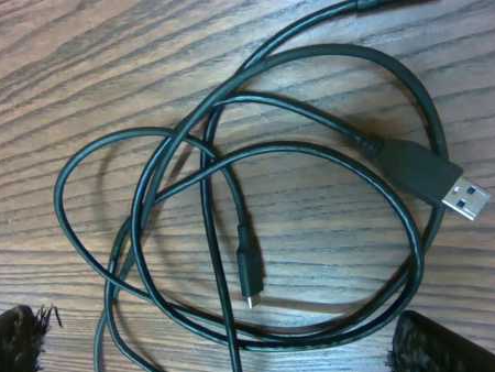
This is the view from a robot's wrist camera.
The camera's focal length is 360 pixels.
TCP lateral offset to the small plug at pixel 251,267 - 14 mm to the right
range to the small plug at pixel 251,267 - 174 mm
